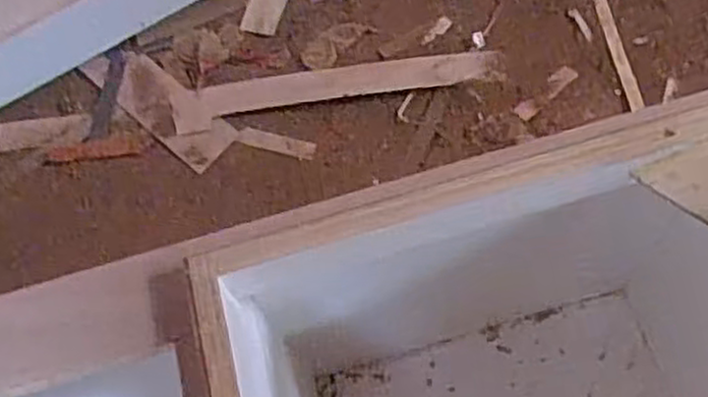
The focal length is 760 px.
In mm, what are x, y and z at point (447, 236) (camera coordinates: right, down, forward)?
(99, 40, 801)

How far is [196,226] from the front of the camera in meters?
0.92

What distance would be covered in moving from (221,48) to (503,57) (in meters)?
0.36

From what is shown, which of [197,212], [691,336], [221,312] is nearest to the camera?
[221,312]

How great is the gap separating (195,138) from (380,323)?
340 mm

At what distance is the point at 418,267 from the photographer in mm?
792

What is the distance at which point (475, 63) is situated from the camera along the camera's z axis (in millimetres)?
943

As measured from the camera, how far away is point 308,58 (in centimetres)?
96.6

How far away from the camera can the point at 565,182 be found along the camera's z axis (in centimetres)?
80.6

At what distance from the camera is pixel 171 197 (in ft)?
3.02

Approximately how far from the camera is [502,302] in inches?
31.18

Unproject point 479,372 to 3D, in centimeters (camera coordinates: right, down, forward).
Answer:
(12.7, 17.7, 76.9)

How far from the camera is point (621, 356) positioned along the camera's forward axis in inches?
29.87

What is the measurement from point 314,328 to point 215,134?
302mm

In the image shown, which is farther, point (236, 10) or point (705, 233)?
point (236, 10)

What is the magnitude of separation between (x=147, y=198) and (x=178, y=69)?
0.564ft

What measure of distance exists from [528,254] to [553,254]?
2.5 cm

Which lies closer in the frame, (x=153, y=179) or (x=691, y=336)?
(x=691, y=336)

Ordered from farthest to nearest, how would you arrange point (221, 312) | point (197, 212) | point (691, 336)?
point (197, 212)
point (691, 336)
point (221, 312)

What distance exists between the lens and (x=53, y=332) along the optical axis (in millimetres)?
917

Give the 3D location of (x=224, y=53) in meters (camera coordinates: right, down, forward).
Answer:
(-0.166, -0.186, 0.972)

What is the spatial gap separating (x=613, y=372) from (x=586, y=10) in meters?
0.47

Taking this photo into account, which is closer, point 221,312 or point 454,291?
point 221,312
